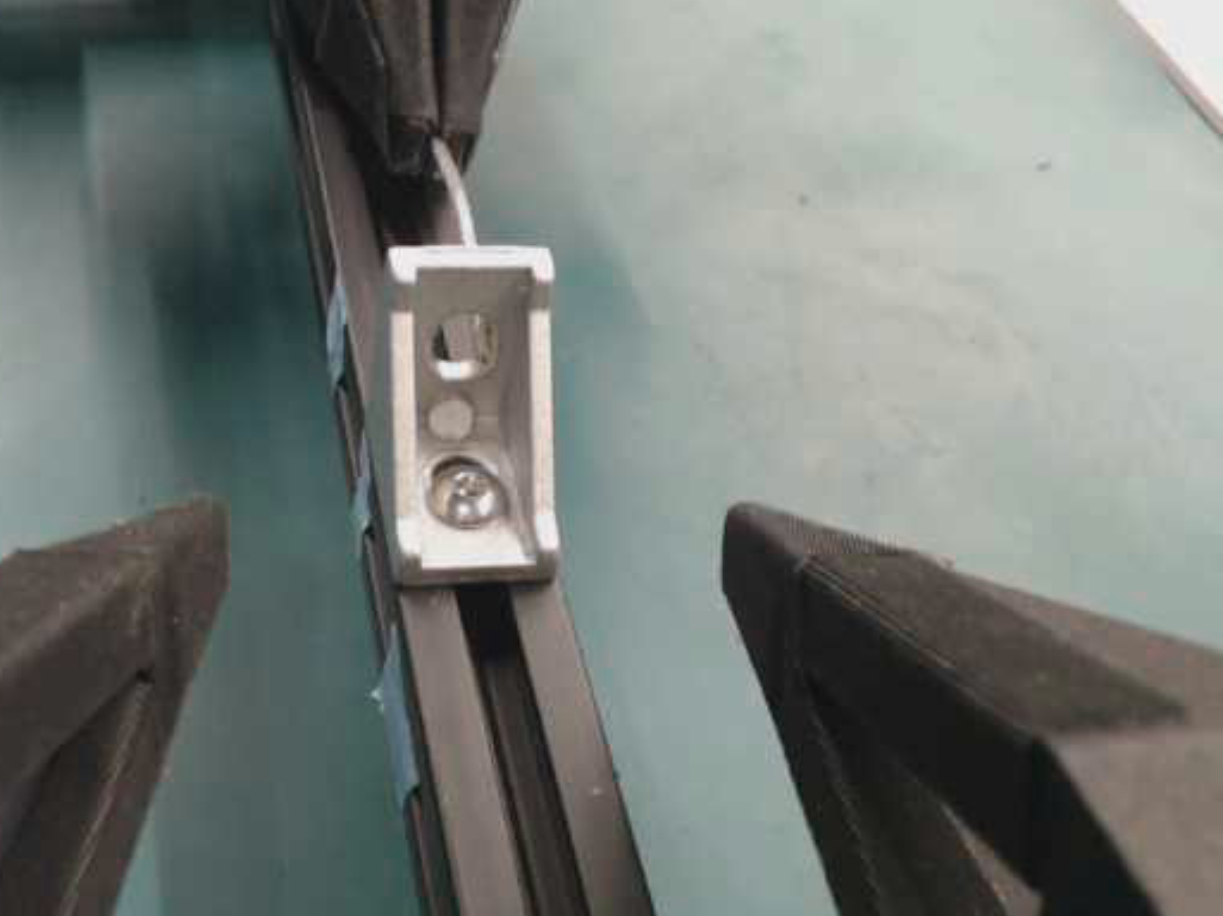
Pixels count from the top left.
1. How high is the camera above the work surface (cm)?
17.0 centimetres
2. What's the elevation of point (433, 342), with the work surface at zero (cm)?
5.0 centimetres
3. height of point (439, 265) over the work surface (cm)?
6.4 centimetres
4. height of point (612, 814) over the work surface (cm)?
3.7 centimetres
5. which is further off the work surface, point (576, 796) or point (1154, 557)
point (576, 796)
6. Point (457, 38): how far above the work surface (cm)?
6.0 centimetres
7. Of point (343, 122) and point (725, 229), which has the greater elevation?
point (343, 122)
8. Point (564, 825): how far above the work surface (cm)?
3.6 centimetres
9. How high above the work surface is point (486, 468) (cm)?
4.1 centimetres
